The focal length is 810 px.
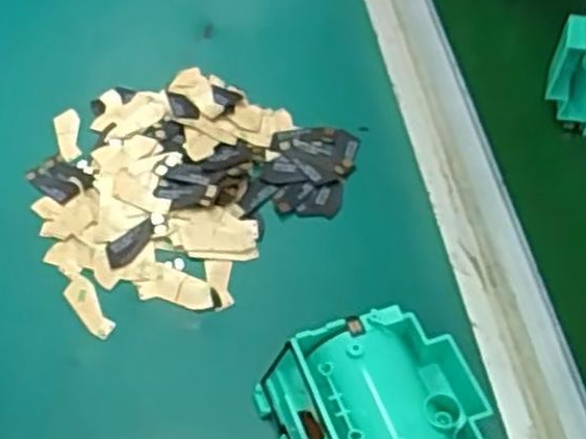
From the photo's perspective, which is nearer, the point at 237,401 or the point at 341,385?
the point at 341,385

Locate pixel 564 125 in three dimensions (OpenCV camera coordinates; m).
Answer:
(0.144, -0.050, 0.458)

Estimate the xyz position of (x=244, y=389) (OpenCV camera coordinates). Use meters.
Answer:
(-0.022, 0.076, 0.361)

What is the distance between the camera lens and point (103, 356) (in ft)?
1.224

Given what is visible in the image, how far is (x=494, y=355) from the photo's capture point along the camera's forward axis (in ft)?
1.233

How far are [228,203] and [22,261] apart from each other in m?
0.110

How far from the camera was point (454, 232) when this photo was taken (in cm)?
41.4

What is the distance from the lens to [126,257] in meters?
0.399

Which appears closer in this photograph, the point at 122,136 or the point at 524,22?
the point at 122,136

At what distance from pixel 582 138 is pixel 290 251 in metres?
0.174

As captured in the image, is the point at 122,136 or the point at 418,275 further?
the point at 122,136

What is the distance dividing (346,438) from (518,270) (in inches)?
5.25

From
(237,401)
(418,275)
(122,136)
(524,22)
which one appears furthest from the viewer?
(524,22)

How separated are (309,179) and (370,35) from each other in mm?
117

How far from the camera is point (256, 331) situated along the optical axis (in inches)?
14.90

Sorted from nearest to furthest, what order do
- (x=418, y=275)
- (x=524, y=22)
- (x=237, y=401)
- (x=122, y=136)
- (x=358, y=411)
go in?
(x=358, y=411) < (x=237, y=401) < (x=418, y=275) < (x=122, y=136) < (x=524, y=22)

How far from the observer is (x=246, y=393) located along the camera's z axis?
36.0 cm

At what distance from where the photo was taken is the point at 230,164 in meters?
0.426

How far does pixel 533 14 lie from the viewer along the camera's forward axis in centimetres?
51.2

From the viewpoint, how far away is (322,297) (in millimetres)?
390

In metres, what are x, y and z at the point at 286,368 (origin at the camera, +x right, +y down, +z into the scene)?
(-0.003, 0.064, 0.348)

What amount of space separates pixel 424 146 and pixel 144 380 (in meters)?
0.193

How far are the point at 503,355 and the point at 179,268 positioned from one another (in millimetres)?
155
